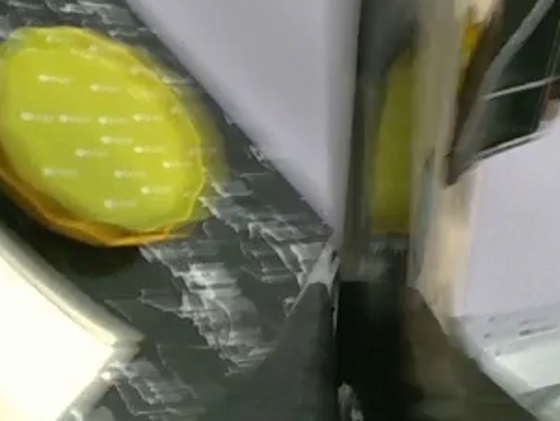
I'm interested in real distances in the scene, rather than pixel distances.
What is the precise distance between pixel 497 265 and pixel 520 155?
15.2 centimetres

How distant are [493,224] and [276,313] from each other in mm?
311

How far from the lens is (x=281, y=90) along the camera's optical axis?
0.846 meters

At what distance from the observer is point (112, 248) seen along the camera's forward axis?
1.990 ft

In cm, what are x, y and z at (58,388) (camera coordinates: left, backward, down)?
(13.4, -47.0, 10.9)

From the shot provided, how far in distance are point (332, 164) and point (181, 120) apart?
23.9 cm

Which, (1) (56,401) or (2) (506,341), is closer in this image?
(1) (56,401)

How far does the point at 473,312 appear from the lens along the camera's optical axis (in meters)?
0.922

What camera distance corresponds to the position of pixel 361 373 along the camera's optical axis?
0.111 metres

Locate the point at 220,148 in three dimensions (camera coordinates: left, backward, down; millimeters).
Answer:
(62, -800, -67)

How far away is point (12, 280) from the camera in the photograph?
49.4 centimetres

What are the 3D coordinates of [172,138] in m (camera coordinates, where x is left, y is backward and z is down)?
(0.096, -0.681, -0.065)

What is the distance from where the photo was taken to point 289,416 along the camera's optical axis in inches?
3.09

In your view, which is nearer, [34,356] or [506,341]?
[34,356]

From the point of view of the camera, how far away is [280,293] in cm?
73.0

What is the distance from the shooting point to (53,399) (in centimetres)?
46.3

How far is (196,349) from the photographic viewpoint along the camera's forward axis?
23.93 inches

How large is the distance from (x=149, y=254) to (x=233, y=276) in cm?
9.3

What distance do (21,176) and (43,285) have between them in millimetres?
85

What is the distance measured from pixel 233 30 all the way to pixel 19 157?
1.149 feet
